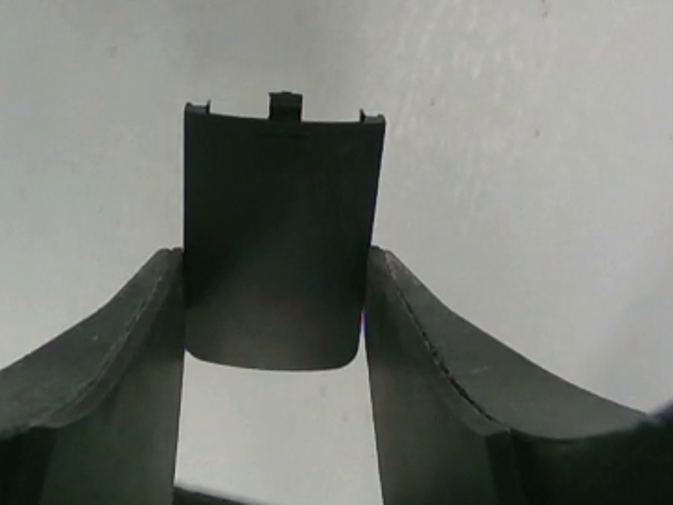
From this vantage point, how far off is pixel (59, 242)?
24.0 centimeters, roughly.
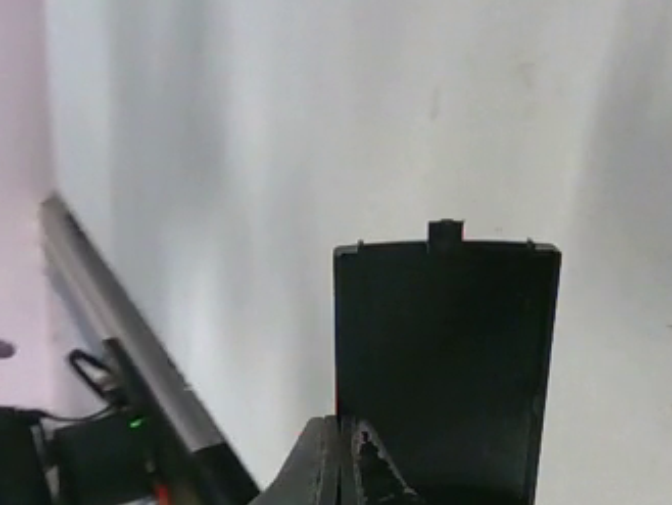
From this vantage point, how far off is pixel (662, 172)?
18.4 centimeters, roughly.
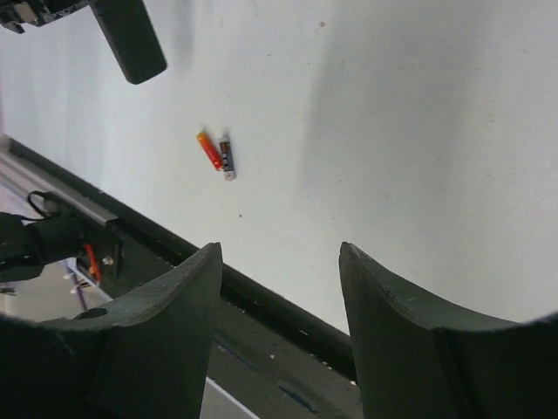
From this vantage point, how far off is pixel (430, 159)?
25.0 centimeters, roughly.
